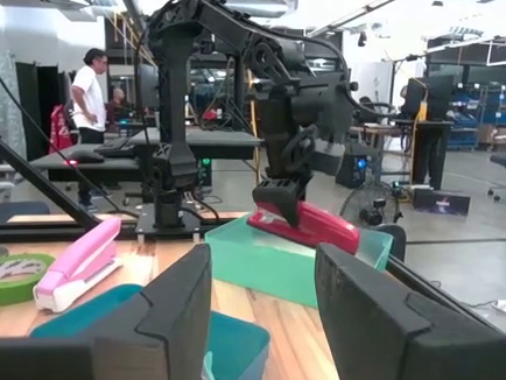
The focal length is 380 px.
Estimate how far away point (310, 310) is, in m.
0.50
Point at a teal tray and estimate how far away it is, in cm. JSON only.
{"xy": [264, 262], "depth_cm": 53.6}
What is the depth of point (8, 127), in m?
4.51
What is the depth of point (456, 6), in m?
4.70
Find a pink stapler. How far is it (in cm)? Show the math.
Pixel: (85, 264)
Edges: (36, 302), (113, 241)
Apparent span = sqrt((113 - 36)^2 + (302 - 241)^2) = 98 px
True span: about 14.3 cm
Depth = focal length * true span / apparent span = 380 * 14.3 / 98 = 55.4 cm
